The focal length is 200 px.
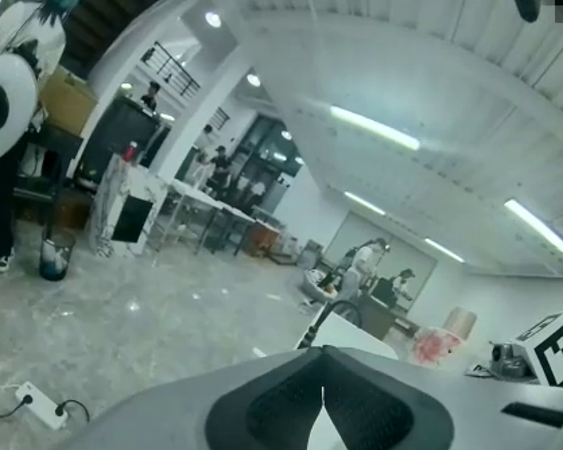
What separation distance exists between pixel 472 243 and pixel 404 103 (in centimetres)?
367.3

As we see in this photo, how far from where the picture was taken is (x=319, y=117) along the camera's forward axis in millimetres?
3249

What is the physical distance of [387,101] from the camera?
2081 millimetres

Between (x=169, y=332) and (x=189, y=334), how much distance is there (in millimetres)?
151

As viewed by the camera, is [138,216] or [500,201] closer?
[138,216]

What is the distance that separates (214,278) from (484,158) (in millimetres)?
3601

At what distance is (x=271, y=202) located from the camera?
5.313 m

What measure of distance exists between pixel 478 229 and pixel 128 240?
528.1 cm

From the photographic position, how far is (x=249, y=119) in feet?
19.682

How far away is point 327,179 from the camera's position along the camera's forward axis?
5008 millimetres

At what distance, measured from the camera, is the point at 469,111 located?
139.1cm

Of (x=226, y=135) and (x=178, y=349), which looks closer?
(x=178, y=349)

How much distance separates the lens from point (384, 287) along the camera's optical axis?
3166mm

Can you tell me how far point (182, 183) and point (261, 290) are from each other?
1846 mm

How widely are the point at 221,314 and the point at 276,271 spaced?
2.607 meters

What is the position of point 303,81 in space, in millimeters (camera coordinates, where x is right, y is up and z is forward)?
(254, 2052, 2624)

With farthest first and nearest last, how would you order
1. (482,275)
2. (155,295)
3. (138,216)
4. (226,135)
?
(226,135) → (482,275) → (138,216) → (155,295)

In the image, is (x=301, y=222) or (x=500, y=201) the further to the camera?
(x=301, y=222)

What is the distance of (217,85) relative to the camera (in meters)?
2.147

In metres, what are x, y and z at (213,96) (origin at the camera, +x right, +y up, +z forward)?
(-0.813, 1.488, 2.187)

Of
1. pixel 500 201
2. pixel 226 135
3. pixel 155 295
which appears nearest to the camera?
pixel 155 295

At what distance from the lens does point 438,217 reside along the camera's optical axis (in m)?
3.560

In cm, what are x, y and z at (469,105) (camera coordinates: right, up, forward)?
(174.1, 123.6, 134.8)
